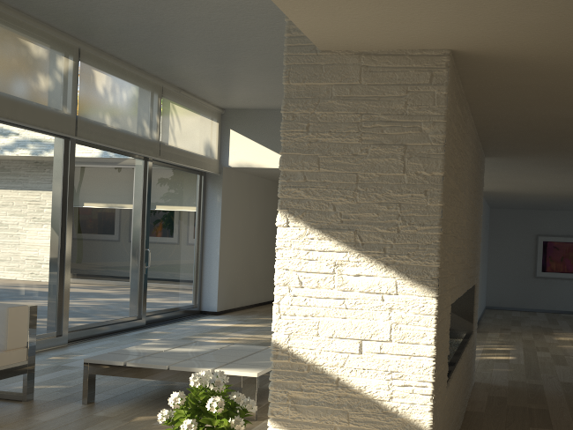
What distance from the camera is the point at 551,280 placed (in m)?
14.5

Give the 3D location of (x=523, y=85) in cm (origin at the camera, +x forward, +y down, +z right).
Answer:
(374, -62, 114)

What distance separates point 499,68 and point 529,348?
20.9 feet

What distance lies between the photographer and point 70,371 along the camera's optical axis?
6509mm

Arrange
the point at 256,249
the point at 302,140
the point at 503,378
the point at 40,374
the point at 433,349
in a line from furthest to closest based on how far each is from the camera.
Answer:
the point at 256,249 > the point at 503,378 > the point at 40,374 > the point at 302,140 > the point at 433,349

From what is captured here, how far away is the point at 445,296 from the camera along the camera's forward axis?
3419 mm

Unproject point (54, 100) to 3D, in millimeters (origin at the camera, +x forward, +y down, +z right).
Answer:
(7615, -1081, -2187)

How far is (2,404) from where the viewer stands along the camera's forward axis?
205 inches

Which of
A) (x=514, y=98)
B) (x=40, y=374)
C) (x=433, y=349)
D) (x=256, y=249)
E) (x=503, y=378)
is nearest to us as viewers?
(x=433, y=349)

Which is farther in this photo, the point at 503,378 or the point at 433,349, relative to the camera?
the point at 503,378

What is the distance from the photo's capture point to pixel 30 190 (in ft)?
24.3

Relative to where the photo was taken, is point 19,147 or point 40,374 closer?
point 40,374

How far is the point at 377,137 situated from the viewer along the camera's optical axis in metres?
3.20

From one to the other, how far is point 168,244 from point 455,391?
22.7ft

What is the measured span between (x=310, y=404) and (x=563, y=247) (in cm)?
1238

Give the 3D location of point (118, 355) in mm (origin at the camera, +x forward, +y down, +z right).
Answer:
(5477, 978, -1163)

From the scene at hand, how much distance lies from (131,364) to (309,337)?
2.29 m

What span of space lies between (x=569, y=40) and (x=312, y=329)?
152 centimetres

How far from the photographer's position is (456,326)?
622 centimetres

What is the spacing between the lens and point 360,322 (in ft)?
10.5

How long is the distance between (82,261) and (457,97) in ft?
19.0

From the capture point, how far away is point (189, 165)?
34.9ft

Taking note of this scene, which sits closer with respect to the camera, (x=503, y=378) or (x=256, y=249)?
(x=503, y=378)
